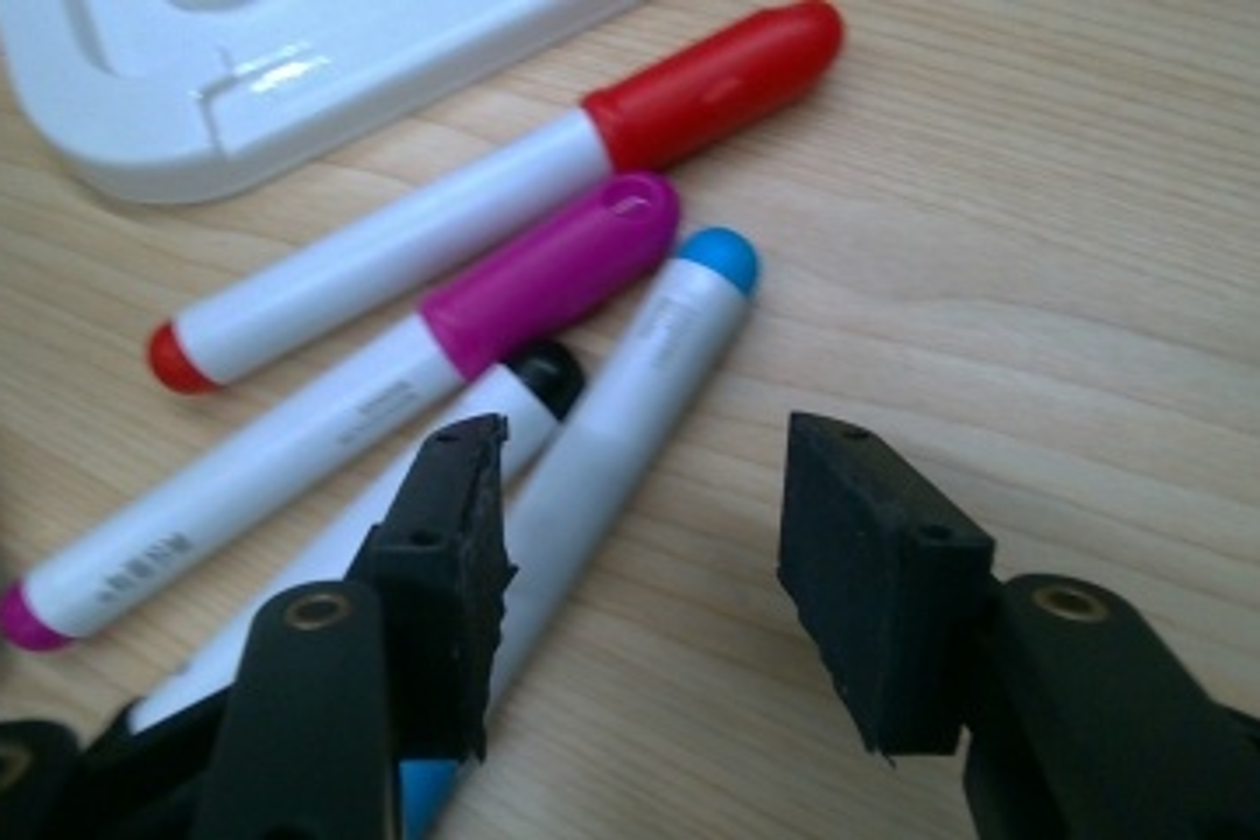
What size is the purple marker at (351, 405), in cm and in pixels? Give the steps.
Real span ≈ 13.4 cm
Endpoints: (4, 631), (674, 196)
Apparent span = √((674 − 4)² + (631 − 196)²) = 799 px
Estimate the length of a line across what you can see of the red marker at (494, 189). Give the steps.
Real span ≈ 1.3 cm
Endpoints: (480, 160), (514, 229)
Apparent span = √((514 − 480)² + (229 − 160)²) = 77 px
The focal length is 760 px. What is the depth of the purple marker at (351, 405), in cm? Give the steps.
Depth = focal length × real span / apparent span = 760 × 13.4 / 799 = 12.7 cm
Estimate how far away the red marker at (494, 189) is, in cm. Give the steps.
Depth = focal length × real span / apparent span = 760 × 1.3 / 77 = 12.8 cm
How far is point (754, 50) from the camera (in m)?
0.130
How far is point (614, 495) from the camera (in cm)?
11.9
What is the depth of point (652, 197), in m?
0.127
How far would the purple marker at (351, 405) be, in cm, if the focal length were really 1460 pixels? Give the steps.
Depth = focal length × real span / apparent span = 1460 × 13.4 / 799 = 24.5 cm
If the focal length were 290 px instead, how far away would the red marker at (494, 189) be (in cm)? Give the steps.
Depth = focal length × real span / apparent span = 290 × 1.3 / 77 = 4.9 cm
